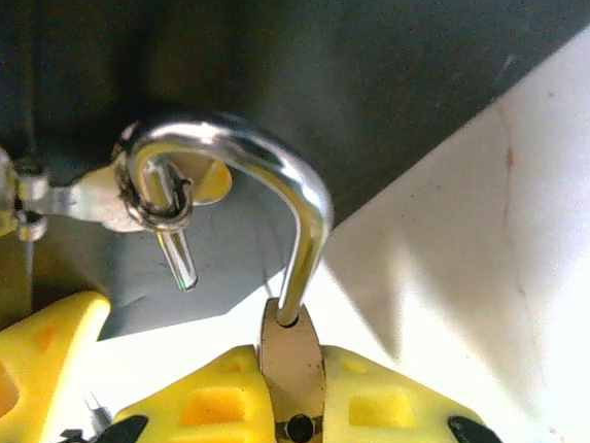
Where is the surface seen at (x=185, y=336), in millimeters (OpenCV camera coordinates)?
(-58, 61, 212)

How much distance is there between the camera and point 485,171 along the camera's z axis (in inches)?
2.92

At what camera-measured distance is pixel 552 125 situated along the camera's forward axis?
0.065 m

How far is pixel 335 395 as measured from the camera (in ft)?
0.231

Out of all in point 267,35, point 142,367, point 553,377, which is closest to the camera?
point 267,35

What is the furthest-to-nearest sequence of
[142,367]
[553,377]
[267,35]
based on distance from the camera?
[142,367] → [553,377] → [267,35]

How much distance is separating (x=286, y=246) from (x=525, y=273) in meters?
0.061

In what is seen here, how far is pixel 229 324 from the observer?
0.167 meters

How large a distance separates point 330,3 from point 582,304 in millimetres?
58

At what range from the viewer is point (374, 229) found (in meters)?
0.099

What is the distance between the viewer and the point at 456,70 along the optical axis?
6.0cm

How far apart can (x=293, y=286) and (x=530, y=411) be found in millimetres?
47

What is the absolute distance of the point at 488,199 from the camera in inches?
2.91

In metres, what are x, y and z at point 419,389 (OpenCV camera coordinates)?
(0.022, 0.030, 0.072)

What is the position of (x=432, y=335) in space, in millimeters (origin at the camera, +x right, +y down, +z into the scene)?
(30, 24, 86)

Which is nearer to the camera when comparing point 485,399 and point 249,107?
point 249,107

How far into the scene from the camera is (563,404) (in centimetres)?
6.6

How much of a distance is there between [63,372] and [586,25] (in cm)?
10.9

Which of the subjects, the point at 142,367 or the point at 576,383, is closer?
the point at 576,383

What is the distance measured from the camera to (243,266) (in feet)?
0.377

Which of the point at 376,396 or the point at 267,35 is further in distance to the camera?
the point at 376,396

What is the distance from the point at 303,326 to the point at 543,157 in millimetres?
53
